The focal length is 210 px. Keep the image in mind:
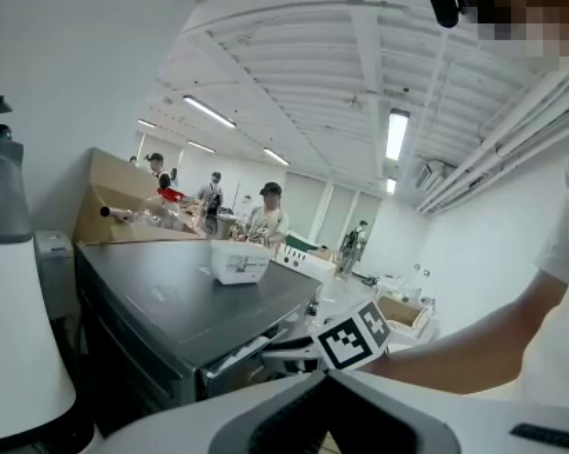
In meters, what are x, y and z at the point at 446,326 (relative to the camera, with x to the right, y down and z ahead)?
(1.808, 1.078, 1.709)

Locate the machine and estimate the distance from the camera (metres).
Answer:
(196,289), 0.438 metres

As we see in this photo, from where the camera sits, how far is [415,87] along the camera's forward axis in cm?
162.6

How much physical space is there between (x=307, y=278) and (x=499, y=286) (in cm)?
173.7

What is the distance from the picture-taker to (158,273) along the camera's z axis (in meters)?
0.450

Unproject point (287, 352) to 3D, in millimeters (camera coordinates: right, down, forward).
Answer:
(0, 185, 274)

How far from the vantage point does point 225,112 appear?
4066 millimetres

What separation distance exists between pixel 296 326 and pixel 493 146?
90.98 inches

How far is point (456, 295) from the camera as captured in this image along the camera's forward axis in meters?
1.811

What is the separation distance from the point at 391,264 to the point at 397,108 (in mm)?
3268

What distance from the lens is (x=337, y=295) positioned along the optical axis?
368.3 cm

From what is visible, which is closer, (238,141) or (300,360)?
(300,360)

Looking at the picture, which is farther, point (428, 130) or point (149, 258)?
point (428, 130)

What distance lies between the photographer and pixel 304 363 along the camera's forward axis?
24.8 cm

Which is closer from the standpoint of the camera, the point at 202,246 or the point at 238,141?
the point at 202,246

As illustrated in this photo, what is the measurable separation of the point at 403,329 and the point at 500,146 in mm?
2282

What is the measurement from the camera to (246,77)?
2.648 meters

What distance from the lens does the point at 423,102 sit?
1747 mm
